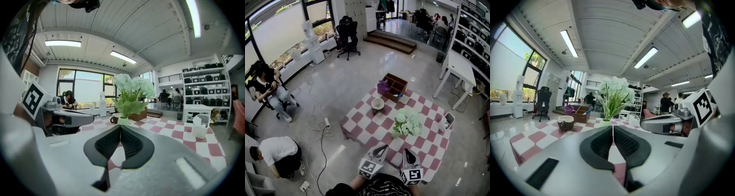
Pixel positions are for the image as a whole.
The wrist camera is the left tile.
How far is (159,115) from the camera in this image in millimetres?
2572

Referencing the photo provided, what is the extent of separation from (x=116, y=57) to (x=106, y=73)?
1.404m

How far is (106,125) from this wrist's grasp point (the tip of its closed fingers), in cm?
34.5

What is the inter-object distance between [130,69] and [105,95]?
8.005 ft

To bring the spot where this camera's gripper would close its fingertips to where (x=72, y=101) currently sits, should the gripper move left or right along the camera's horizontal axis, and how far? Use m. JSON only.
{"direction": "left", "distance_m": 1.504}

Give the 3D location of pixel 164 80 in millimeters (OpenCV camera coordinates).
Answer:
(4427, -1613, 4967)

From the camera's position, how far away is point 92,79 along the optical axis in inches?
124.93

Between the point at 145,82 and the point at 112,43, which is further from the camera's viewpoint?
the point at 112,43

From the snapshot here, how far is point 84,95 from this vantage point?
2894 millimetres

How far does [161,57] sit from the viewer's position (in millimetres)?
2170

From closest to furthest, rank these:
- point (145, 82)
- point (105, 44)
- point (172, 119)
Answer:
1. point (145, 82)
2. point (105, 44)
3. point (172, 119)

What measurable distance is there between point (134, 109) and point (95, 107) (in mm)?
3510

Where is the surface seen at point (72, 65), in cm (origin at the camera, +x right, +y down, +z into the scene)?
(-248.8, -159.6, 222.6)

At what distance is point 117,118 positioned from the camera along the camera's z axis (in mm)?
423

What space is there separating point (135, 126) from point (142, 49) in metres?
2.685

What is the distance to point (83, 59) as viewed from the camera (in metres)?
2.290

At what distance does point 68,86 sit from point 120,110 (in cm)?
360.7

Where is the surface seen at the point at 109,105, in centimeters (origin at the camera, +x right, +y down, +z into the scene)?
(-77.3, 58.0, 381.0)

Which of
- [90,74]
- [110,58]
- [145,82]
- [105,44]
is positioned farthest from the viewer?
[90,74]

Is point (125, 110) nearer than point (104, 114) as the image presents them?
Yes

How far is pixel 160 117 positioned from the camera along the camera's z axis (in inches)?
95.08

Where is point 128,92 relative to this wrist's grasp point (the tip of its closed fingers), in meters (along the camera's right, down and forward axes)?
(0.031, -0.068, 0.072)

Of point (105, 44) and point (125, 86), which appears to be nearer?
point (125, 86)

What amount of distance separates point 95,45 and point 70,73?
2149 mm

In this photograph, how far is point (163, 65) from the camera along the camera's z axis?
241.9cm

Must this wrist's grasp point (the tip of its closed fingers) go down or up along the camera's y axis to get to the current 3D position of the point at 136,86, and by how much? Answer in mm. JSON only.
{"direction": "up", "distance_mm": 81}

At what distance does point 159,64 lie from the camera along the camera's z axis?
2.541 m
